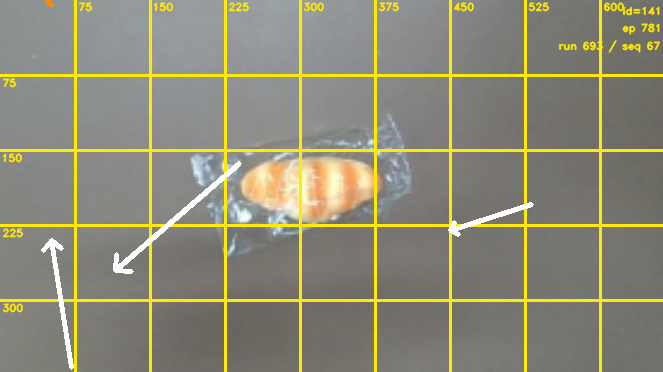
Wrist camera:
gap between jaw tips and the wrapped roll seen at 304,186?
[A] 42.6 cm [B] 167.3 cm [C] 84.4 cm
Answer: [A]
